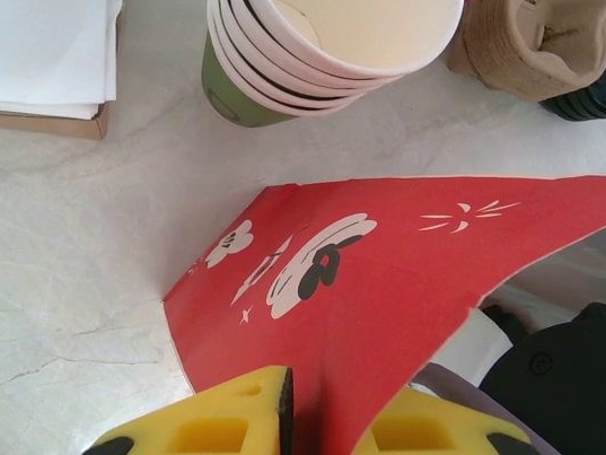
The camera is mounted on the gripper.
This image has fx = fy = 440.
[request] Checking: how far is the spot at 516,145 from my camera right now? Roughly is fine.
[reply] 0.41 m
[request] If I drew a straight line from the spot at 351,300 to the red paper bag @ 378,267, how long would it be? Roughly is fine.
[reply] 0.01 m
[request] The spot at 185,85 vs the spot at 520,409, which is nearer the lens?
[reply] The spot at 520,409
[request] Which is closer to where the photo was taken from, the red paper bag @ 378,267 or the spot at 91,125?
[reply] The red paper bag @ 378,267
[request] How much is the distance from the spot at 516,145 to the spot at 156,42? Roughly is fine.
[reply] 0.32 m
